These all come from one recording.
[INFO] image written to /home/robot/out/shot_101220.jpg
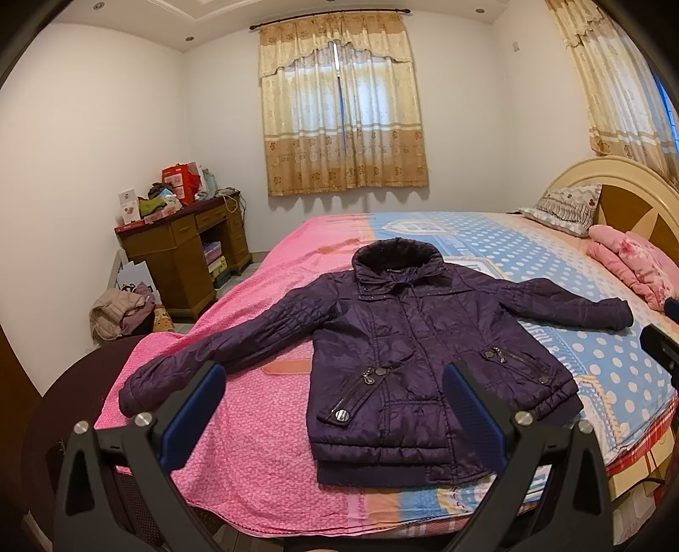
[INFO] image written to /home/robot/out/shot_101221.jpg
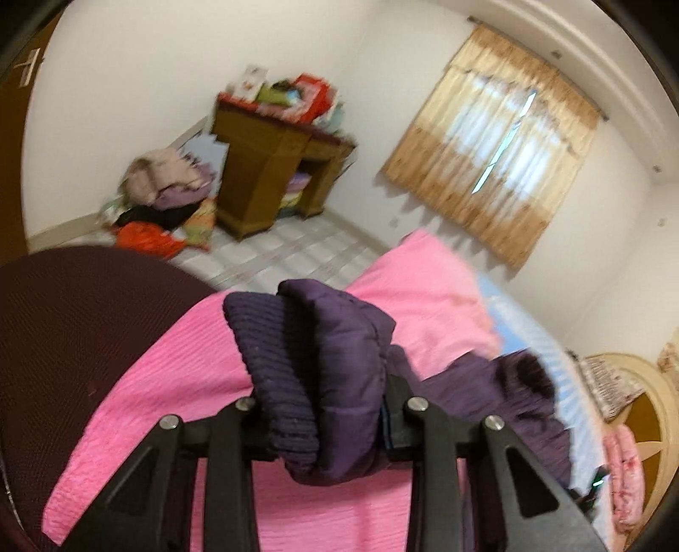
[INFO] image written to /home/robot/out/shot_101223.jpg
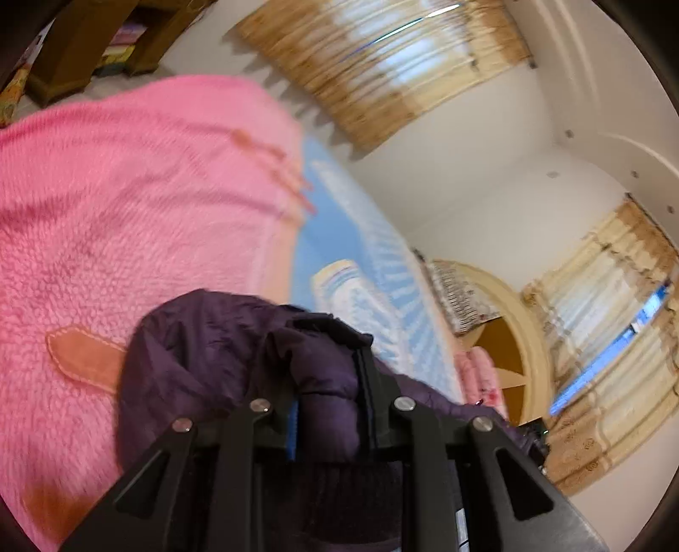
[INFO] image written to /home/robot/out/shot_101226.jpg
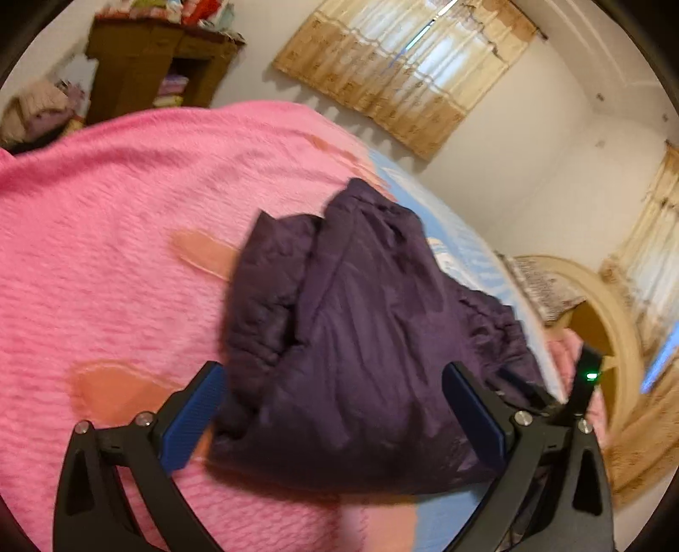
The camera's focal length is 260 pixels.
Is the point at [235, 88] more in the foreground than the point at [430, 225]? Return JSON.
{"result": false}

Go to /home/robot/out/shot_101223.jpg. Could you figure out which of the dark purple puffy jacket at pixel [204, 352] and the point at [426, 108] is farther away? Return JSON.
{"result": "point at [426, 108]"}

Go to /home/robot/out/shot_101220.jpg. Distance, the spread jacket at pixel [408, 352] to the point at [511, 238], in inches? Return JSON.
{"result_in": 37.2}

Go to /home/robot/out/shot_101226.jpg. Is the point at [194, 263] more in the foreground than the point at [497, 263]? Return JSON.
{"result": true}

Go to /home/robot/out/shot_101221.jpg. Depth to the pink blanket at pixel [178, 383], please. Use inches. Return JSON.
{"result_in": 7.7}

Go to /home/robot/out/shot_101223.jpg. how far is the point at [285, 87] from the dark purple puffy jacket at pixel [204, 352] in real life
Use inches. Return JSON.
{"result_in": 76.6}

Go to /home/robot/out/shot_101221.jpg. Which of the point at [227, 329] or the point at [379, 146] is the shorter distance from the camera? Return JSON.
{"result": "point at [227, 329]"}

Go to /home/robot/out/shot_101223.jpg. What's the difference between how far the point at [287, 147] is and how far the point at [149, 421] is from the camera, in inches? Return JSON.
{"result_in": 19.9}

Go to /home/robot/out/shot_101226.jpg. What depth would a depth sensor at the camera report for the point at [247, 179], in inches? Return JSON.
{"result_in": 8.8}

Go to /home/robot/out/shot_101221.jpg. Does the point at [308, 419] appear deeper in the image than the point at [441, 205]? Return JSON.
{"result": false}

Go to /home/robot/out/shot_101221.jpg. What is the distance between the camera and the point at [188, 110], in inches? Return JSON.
{"result_in": 39.7}

